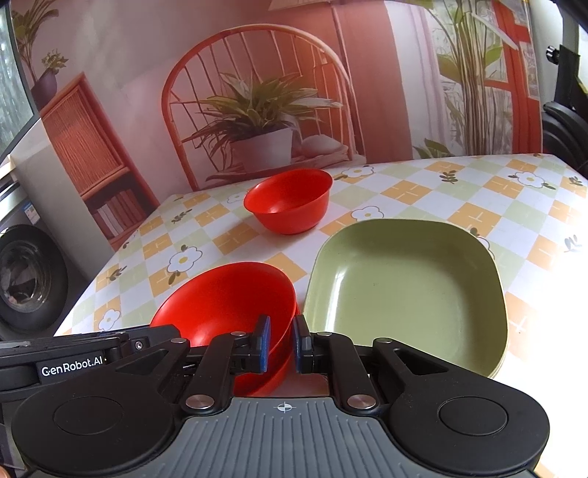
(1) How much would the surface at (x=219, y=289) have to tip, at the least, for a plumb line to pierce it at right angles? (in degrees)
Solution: approximately 57°
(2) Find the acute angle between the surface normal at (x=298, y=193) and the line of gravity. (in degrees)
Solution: approximately 63°
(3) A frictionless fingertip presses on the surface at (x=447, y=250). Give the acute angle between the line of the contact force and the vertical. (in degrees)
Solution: approximately 55°
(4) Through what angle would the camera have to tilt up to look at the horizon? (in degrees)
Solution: approximately 34°
